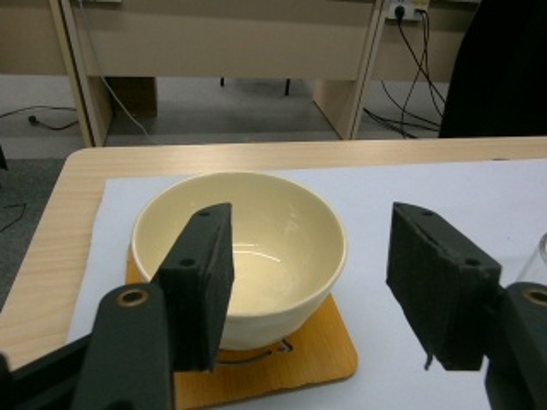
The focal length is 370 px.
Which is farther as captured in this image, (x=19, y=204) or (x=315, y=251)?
(x=19, y=204)

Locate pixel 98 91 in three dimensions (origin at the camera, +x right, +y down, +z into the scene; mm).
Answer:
(-760, -494, 1620)

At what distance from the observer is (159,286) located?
72 millimetres

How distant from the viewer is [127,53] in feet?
4.702

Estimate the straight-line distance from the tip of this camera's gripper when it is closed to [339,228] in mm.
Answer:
113

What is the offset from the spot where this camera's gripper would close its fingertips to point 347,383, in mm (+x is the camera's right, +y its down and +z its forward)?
(32, 98, 104)

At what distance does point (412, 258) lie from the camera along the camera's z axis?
88mm

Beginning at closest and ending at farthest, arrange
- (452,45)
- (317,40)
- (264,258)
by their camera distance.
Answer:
(264,258), (317,40), (452,45)

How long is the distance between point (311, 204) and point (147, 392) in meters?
0.205

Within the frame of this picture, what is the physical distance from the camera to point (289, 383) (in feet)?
0.691

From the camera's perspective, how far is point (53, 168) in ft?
4.937

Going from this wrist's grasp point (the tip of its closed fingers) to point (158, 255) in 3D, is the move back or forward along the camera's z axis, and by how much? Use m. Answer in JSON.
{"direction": "forward", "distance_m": 0.111}

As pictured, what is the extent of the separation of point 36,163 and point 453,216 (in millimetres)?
1642

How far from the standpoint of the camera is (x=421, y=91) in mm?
2325

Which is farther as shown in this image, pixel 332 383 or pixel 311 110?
pixel 311 110

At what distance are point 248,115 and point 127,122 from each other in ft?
2.076

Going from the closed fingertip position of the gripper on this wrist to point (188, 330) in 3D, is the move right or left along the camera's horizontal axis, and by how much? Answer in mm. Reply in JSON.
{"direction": "left", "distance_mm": 29}

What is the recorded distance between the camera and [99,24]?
1349mm

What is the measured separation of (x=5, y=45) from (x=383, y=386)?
165.8 cm

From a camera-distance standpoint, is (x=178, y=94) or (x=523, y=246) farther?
(x=178, y=94)

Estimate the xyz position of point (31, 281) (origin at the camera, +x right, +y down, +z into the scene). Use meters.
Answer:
(-0.183, 0.058, 0.281)

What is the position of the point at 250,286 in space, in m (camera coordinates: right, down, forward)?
(-0.016, 0.056, 0.256)

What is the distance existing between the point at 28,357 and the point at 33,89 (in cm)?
231.8

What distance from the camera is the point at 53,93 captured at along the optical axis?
2.068 metres

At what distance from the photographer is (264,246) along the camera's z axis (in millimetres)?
274

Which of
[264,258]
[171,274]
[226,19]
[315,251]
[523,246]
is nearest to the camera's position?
[171,274]

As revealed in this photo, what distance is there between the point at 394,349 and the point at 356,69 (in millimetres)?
1630
